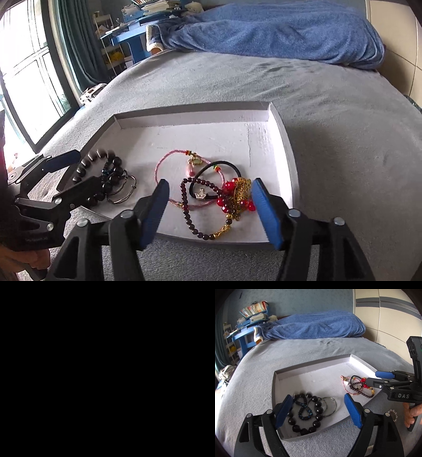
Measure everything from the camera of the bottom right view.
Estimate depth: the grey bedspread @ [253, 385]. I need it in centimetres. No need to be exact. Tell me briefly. It's about 20 centimetres away.
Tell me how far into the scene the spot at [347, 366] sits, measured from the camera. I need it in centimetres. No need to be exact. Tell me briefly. Its depth is about 28 centimetres.
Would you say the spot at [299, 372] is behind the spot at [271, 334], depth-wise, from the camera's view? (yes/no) no
